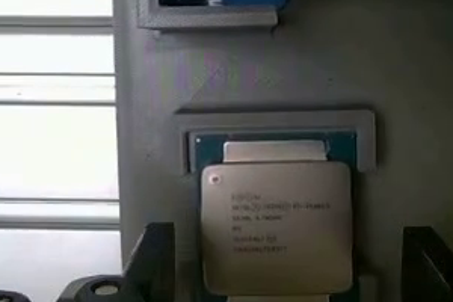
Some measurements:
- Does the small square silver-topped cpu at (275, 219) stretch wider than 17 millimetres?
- Yes.
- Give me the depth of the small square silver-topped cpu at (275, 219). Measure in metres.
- Approx. 0.165 metres.
